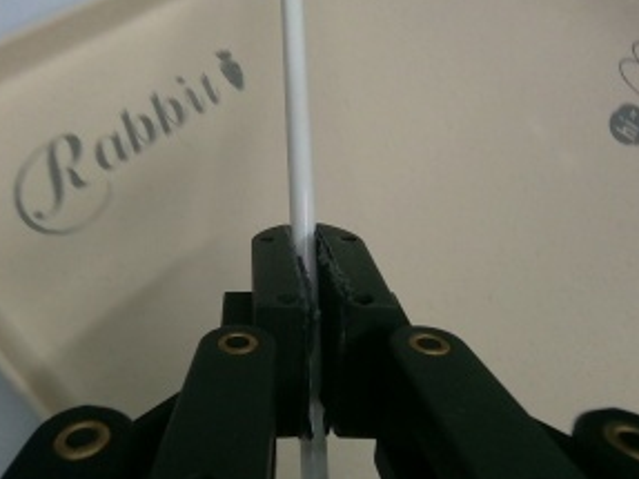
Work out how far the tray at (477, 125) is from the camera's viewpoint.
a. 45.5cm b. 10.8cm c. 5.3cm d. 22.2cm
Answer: d
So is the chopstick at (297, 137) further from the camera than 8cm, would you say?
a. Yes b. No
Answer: a
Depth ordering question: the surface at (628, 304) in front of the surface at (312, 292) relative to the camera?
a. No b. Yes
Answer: a
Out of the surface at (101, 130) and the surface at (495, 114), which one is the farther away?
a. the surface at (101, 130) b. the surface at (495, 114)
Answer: b
